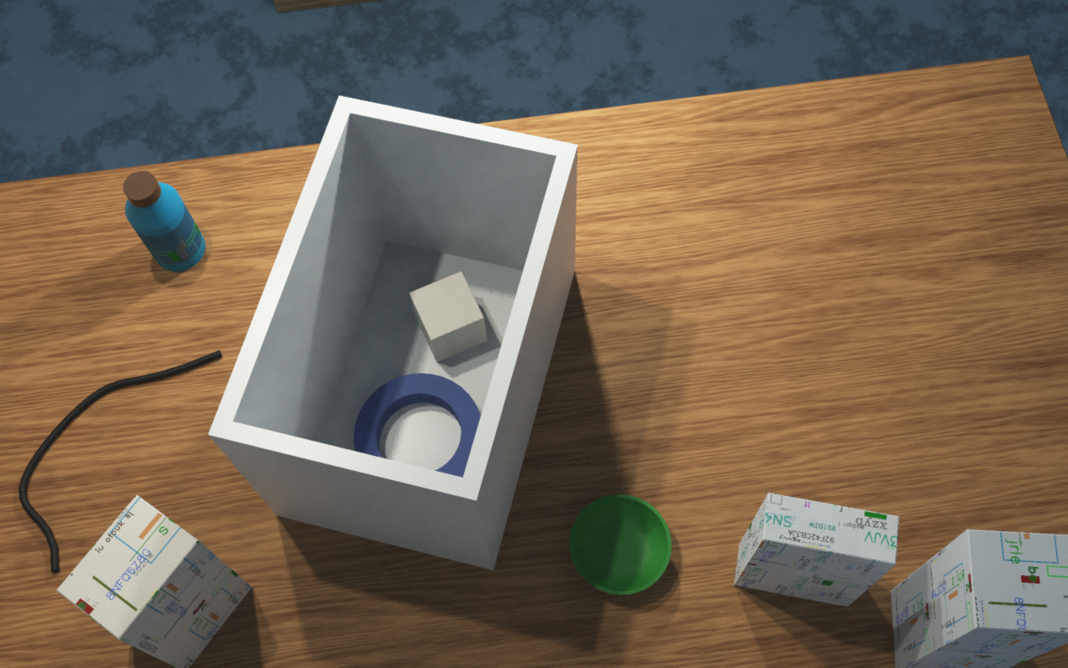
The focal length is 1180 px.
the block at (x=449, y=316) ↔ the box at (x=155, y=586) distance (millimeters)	347
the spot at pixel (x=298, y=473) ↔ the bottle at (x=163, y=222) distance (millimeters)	322
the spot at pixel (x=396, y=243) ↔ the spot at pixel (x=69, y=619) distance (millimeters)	448
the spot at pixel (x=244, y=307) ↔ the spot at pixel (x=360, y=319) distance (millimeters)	115
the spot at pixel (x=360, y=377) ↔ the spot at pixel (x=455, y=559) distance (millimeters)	195
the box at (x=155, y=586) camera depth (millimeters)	856
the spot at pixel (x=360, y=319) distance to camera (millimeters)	1118
